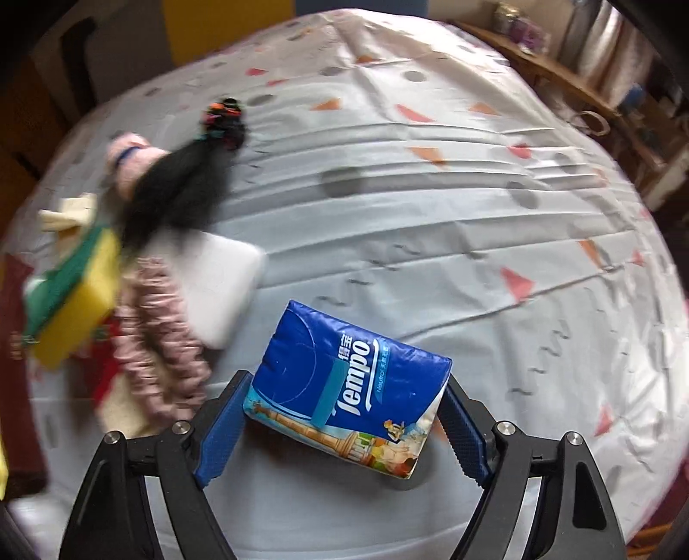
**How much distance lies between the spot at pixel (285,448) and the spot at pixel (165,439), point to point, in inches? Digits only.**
2.4

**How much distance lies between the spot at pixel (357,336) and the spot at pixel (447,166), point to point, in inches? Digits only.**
6.0

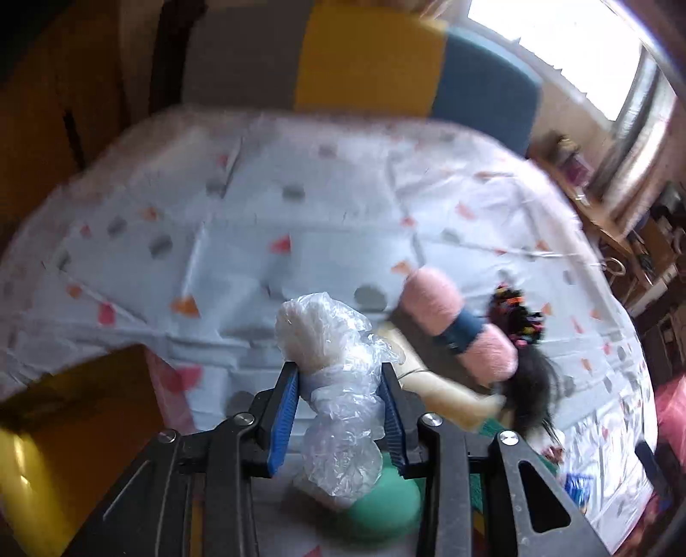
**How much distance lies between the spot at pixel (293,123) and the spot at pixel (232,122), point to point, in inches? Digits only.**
5.1

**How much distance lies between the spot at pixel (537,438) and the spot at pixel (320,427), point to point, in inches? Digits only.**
9.3

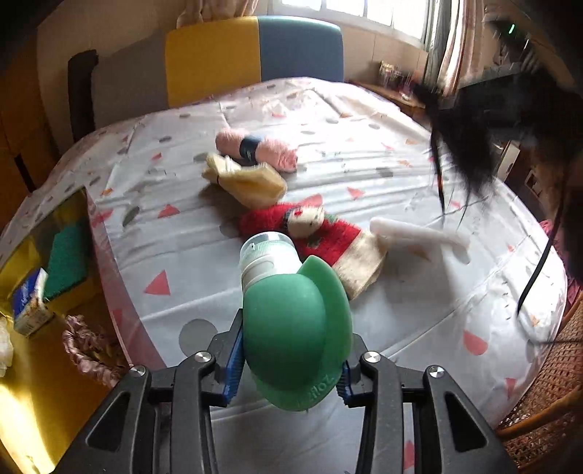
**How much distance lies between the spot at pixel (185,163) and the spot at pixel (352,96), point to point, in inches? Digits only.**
18.5

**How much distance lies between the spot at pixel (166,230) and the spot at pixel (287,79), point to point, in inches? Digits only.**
28.6

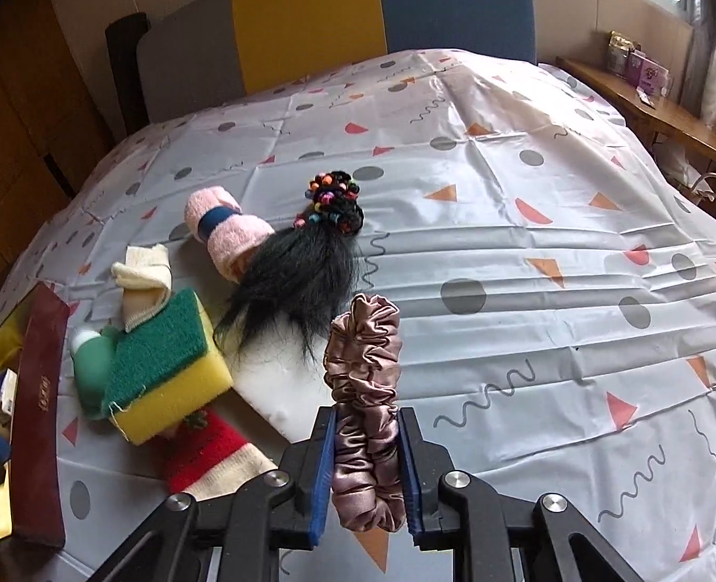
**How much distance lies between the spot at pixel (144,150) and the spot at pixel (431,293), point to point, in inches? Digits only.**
25.3

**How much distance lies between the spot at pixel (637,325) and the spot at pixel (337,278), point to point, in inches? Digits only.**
8.7

